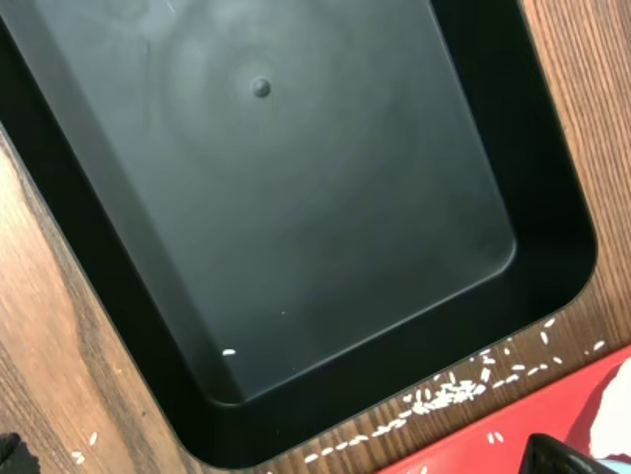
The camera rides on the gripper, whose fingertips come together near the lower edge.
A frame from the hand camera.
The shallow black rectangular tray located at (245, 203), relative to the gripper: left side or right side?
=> left
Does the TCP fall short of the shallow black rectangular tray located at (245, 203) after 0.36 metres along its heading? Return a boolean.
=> False
